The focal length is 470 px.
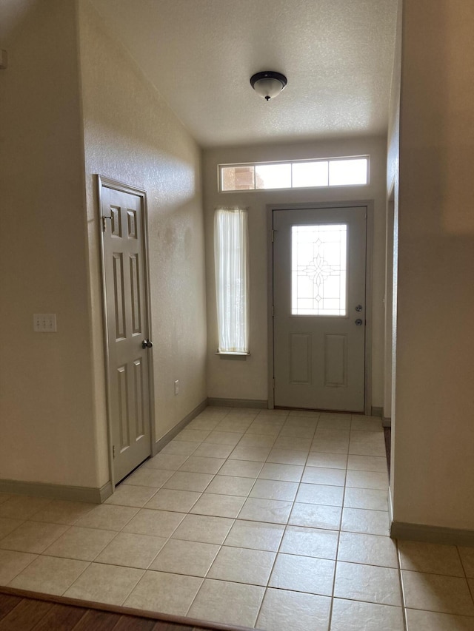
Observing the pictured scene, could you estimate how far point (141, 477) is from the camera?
3.33 meters

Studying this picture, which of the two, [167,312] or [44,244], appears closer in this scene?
[44,244]

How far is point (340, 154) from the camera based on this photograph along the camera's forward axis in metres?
4.55

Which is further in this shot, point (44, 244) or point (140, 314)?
point (140, 314)

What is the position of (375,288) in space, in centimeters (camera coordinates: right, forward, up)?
(133, 455, 26)

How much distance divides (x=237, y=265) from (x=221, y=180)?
0.90 m

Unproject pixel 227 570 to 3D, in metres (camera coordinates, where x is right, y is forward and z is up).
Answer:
(-0.04, 2.27, -1.23)

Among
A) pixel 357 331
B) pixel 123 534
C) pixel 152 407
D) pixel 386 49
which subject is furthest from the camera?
pixel 357 331

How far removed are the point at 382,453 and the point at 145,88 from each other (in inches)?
130

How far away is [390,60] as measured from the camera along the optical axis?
3205 mm

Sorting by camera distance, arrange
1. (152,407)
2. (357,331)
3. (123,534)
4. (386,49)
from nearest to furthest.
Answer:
(123,534), (386,49), (152,407), (357,331)

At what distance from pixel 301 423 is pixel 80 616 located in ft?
9.07

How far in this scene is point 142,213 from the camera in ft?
11.5

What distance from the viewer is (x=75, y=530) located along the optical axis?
265cm

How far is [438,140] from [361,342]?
255 centimetres

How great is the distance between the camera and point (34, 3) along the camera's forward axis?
2.66 meters

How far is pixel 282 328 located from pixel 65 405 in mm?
2436

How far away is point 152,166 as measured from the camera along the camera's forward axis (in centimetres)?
365

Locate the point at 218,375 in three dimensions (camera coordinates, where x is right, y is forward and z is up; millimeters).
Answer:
(-200, 4996, -634)

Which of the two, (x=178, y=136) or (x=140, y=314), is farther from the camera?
(x=178, y=136)

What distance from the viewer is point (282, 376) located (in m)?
4.85

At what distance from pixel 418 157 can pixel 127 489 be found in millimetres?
2656

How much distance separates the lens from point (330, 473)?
3.34m
